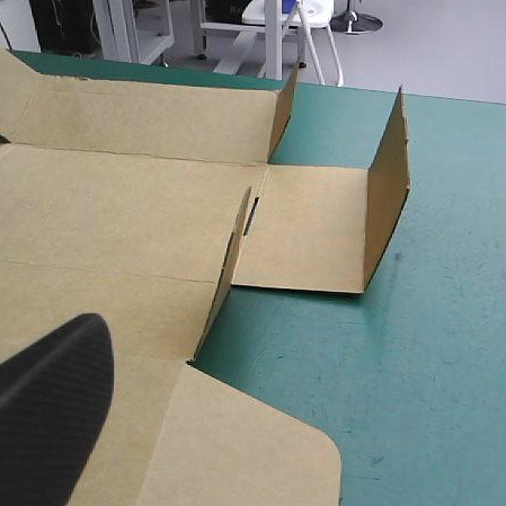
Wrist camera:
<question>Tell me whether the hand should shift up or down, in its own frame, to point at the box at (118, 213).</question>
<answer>It's down in the gripper's frame.</answer>
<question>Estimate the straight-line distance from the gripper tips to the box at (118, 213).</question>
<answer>405 mm away.</answer>
